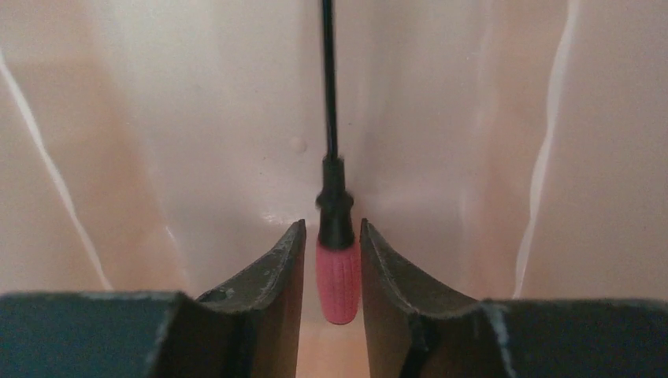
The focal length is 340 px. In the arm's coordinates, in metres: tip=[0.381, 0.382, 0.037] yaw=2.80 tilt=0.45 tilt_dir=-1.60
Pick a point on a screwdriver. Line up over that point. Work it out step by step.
Screwdriver: at (339, 279)
Going straight down, the gripper lands at: (333, 227)
Error right in the image: about 0.004 m
Error up in the image: about -0.019 m
Image right, in the arm's axes = (cos(yaw), sin(yaw)) = (cos(2.80), sin(2.80)) = (-0.942, 0.335)
Image up, in the arm's axes = (-sin(yaw), cos(yaw)) = (-0.335, -0.942)
Move = error right * image right + error up * image up = 0.004 * (-0.942, 0.335) + (-0.019) * (-0.335, -0.942) = (0.003, 0.019) m
Target = tip + move = (0.381, 0.382) + (0.003, 0.019) = (0.384, 0.401) m
Length of the move = sqrt(0.003^2 + 0.019^2) = 0.019 m
Lined up to begin with (within 0.02 m)? 0.019 < 0.02, so yes
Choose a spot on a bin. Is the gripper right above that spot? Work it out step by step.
Bin: at (158, 119)
Going straight down, the gripper lands at: (333, 227)
Error right in the image: about -0.081 m
Error up in the image: about 0.041 m
Image right, in the arm's axes = (cos(yaw), sin(yaw)) = (cos(2.80), sin(2.80)) = (-0.942, 0.335)
Image up, in the arm's axes = (-sin(yaw), cos(yaw)) = (-0.335, -0.942)
Move = error right * image right + error up * image up = -0.081 * (-0.942, 0.335) + 0.041 * (-0.335, -0.942) = (0.063, -0.066) m
Target = tip + move = (0.381, 0.382) + (0.063, -0.066) = (0.444, 0.316) m
Length of the move = sqrt(0.063^2 + (-0.066)^2) = 0.091 m
Lined up (within 0.02 m)? 0.091 >= 0.02, so no
